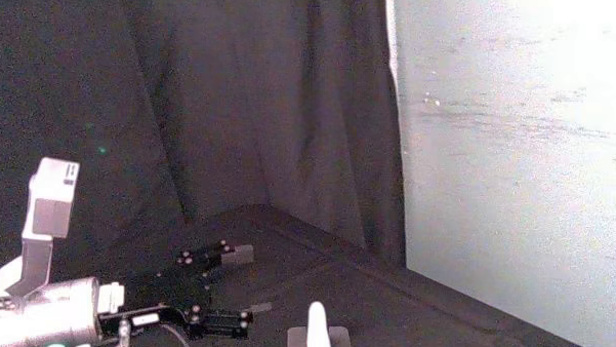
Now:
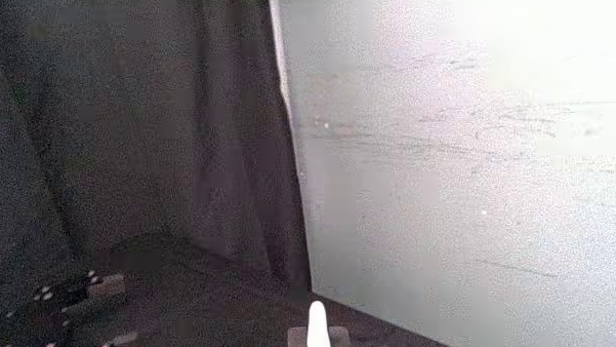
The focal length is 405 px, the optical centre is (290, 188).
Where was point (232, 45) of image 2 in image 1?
[342, 17]
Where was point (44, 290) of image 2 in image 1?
[185, 254]
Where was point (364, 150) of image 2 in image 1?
[479, 130]
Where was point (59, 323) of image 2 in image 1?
[201, 287]
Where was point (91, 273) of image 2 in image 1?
[223, 242]
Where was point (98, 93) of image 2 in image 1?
[213, 67]
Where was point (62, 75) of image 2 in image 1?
[182, 49]
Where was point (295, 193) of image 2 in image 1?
[396, 172]
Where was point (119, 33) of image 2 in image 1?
[235, 6]
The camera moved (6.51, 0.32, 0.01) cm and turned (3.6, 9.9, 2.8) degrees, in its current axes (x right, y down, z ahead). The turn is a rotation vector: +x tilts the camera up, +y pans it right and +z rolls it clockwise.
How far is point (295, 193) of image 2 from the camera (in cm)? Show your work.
In image 1: (396, 172)
Lens distortion: small
Without the rotation = (396, 172) rotated by (-3.6, -9.9, -2.8) degrees = (323, 194)
Shift in x = 323 − 295 = 28 px
Pixels from centre = 323 − 290 = 33 px
Depth = (focal length × move right − pixels from centre × move ahead) ÷ shift = (405 × 6.51 − 33 × 0.01) ÷ 28 = (2636.55 − 0.33) ÷ 28 = 2636.22 ÷ 28 = 94.2 cm
